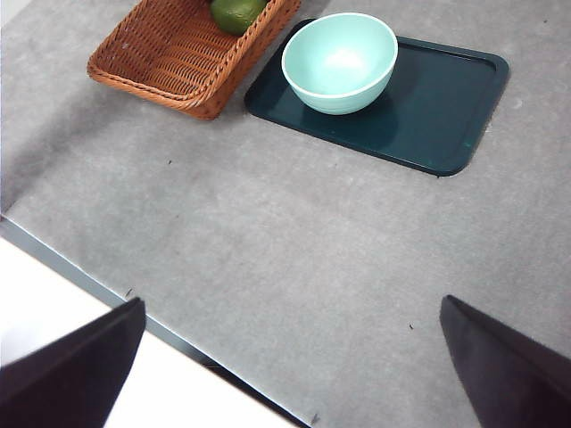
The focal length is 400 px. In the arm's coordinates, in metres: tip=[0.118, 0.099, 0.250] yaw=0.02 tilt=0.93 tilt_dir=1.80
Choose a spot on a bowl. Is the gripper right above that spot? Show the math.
Bowl: pixel (339, 62)
Where the gripper would land: (370, 397)
Offset right in the picture ≈ -0.002 m
Offset up in the picture ≈ 0.349 m
Picture right, in the arm's axes = (cos(yaw), sin(yaw)) = (cos(0.02), sin(0.02)) = (1.000, 0.020)
Picture up, in the arm's axes = (-sin(yaw), cos(yaw)) = (-0.020, 1.000)
Move = offset right · picture right + offset up · picture up = -0.002 · (1.000, 0.020) + 0.349 · (-0.020, 1.000) = (-0.009, 0.349) m
Goal = tip + move = (0.118, 0.099) + (-0.009, 0.349) = (0.109, 0.448) m
Length of the move = √((-0.009)² + 0.349²) = 0.349 m
Lined up (within 0.02 m)? 0.349 ≥ 0.02, so no
